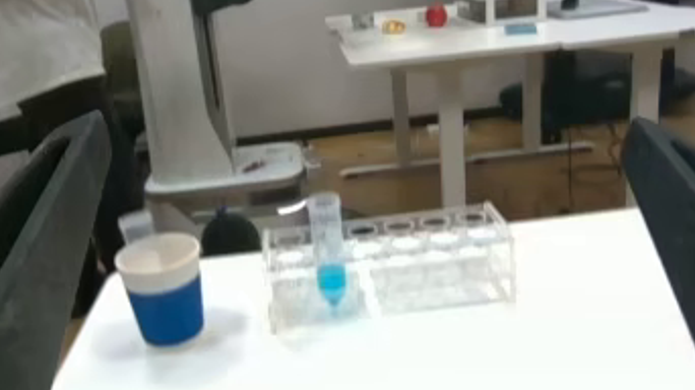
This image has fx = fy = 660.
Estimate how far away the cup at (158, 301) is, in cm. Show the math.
Physical size ≈ 10.3 cm
Edge pixels: (156, 236), (160, 346)
Apparent size = √((160 - 156)² + (346 - 236)²) = 110 px
Depth = focal length · physical size / apparent size = 660 · 10.3 / 110 = 61.8 cm
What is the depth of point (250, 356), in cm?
59.2
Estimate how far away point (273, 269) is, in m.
0.711
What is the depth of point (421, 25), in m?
2.369
